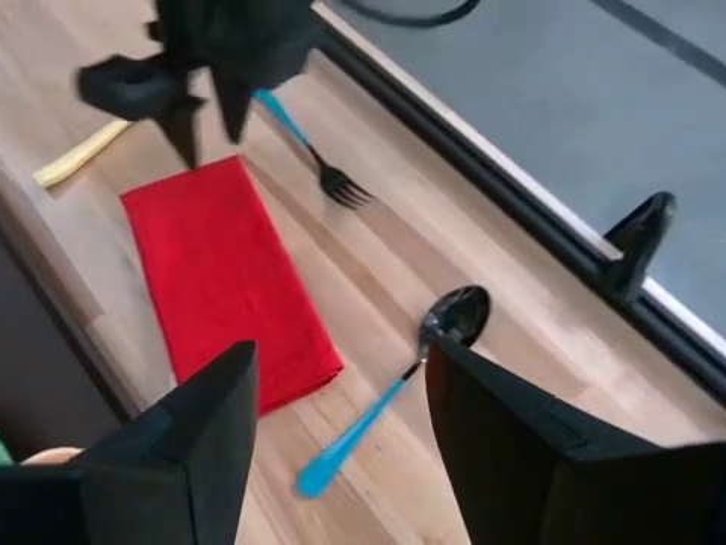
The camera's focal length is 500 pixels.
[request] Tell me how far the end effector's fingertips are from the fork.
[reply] 13.6 inches
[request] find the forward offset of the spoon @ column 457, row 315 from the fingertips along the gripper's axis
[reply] 9.5 inches
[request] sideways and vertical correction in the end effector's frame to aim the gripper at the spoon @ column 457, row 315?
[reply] 4.4 inches right and 4.1 inches down
